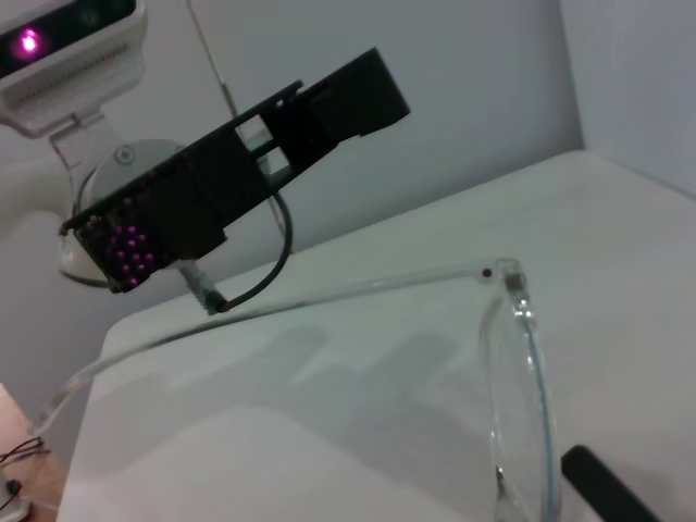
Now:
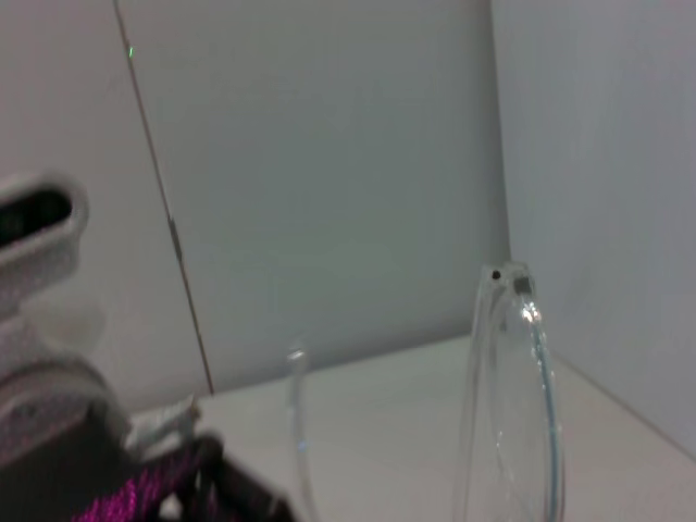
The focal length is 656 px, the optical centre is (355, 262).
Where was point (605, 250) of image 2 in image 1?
[669, 40]
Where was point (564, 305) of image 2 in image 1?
[631, 112]
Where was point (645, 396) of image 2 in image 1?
out of view
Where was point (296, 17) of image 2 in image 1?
out of view
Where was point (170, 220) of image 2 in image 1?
[221, 83]
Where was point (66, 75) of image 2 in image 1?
out of view
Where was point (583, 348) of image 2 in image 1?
[653, 153]
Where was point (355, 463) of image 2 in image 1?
[432, 289]
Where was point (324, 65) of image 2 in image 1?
out of view
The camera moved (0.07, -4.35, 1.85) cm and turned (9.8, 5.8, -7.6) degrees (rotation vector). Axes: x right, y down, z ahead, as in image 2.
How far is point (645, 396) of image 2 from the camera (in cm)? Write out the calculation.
Same point in image 1: out of view, so can't triangulate
Depth by eye ≈ 58.2 cm
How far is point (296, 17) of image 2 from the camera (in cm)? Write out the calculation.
Same point in image 1: out of view, so can't triangulate
Depth by eye ≈ 63.0 cm
